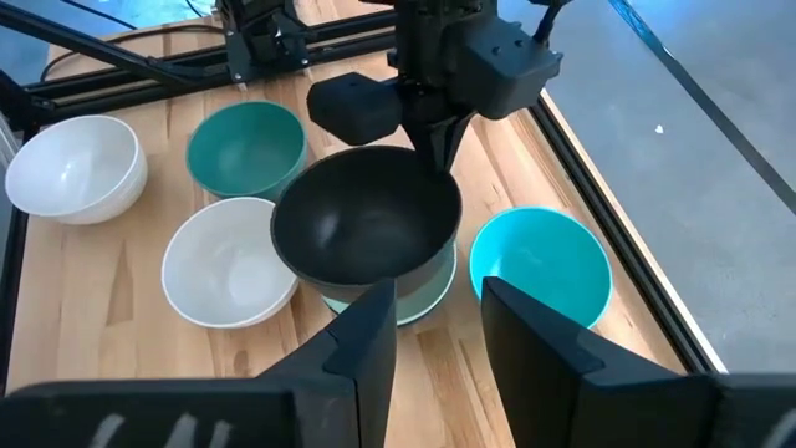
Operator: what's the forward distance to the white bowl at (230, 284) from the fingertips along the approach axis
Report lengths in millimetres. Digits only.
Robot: 338
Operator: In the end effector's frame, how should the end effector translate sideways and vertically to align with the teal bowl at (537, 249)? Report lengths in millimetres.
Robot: right: 149, then down: 143
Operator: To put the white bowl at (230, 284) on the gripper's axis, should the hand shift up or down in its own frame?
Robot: down
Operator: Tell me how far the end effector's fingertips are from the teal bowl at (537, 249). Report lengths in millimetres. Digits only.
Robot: 408
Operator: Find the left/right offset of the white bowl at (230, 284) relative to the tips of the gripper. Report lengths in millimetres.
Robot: left: 222
